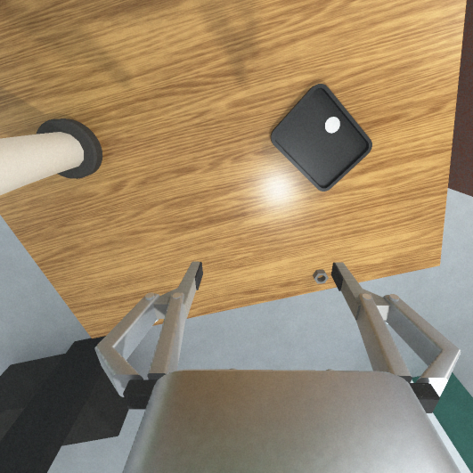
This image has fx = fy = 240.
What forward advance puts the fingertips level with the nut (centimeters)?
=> 26.9 cm.
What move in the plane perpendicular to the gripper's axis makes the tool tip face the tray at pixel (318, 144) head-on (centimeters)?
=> 9.7 cm to the right, then 5.6 cm up.
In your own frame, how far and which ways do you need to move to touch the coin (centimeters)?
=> 11.5 cm to the right, then 8.6 cm up, then 26.8 cm forward.
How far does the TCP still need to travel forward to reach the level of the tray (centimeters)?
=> 26.9 cm.
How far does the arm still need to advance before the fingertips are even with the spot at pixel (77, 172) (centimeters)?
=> 23.7 cm.
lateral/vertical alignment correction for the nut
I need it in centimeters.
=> 13.4 cm to the right, then 21.2 cm down.
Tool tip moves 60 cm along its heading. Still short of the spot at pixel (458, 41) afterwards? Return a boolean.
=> False
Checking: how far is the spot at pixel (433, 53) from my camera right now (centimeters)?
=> 34.7 cm.
